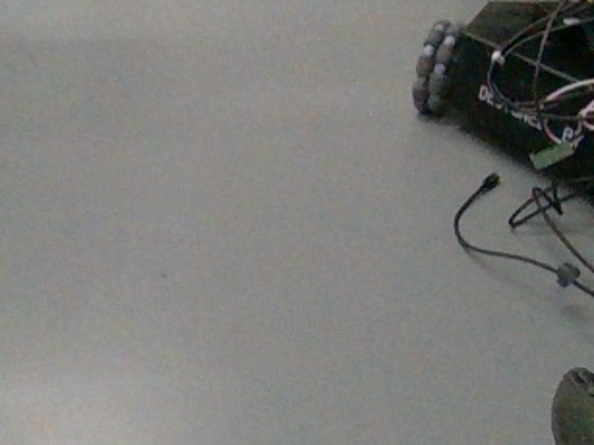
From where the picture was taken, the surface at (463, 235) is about 109 centimeters away.
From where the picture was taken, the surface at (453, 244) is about 107 centimeters away.
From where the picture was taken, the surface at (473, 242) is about 107 centimeters away.
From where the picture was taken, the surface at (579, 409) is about 10 centimeters away.
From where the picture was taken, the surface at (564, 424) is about 11 centimeters away.
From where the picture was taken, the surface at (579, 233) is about 111 centimeters away.
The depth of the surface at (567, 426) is 10 centimeters.
